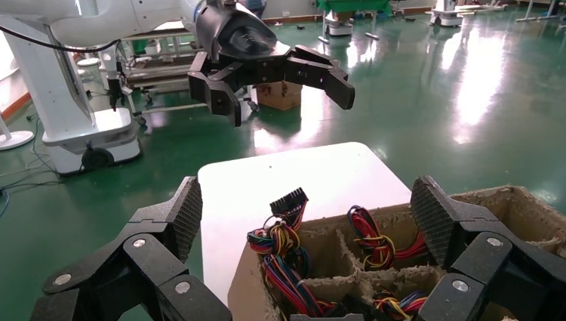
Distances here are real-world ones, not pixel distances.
So how far is the spot at 301,161 from the spot at 322,195?
~19.0 cm
The spot at 301,161 is how far from the camera?
~107.8 cm
How far from the camera would you say the spot at 551,114 is?
~296.5 cm
Quick one: depth of the spot at 322,195?
~92.3 cm
From this vantage point, how far off is the spot at 369,187?
~95.1 cm
